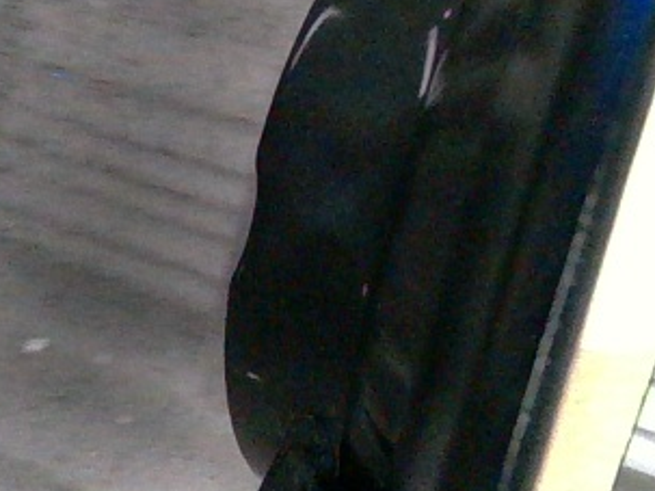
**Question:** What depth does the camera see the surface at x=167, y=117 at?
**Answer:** 21.7 centimetres

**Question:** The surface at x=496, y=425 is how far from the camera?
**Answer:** 5.6 centimetres

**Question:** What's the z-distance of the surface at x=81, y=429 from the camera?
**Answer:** 21.9 centimetres

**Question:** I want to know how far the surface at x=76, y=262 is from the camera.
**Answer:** 19.6 centimetres

